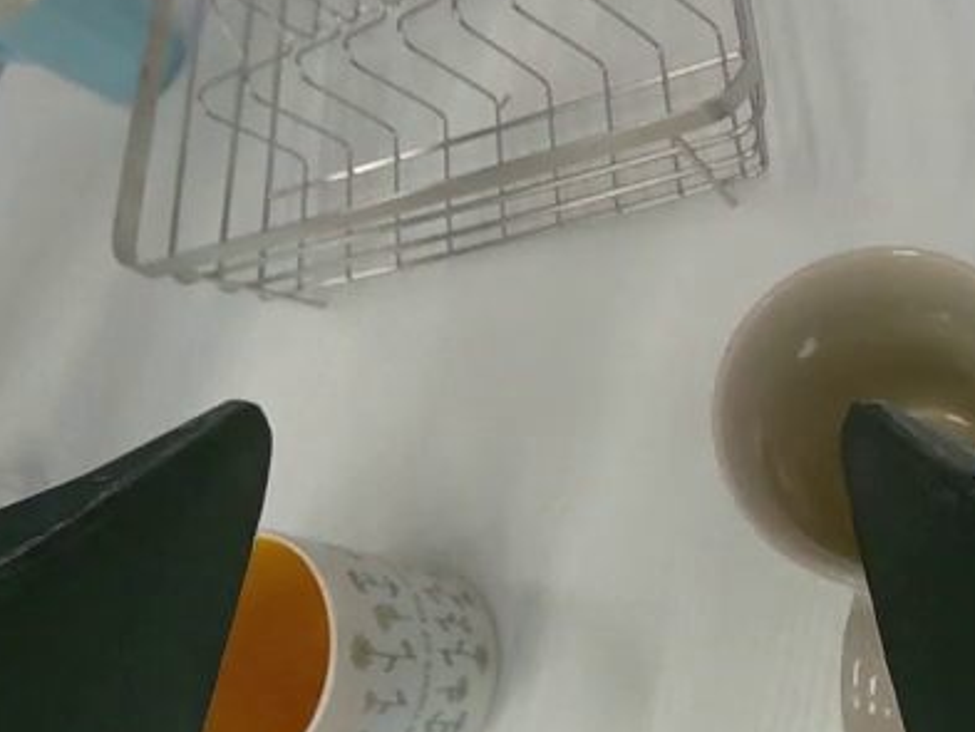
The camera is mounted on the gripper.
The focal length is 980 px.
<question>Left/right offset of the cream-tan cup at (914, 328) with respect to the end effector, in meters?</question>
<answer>0.109 meters right</answer>
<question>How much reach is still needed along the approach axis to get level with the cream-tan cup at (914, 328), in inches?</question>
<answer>4.0 inches</answer>
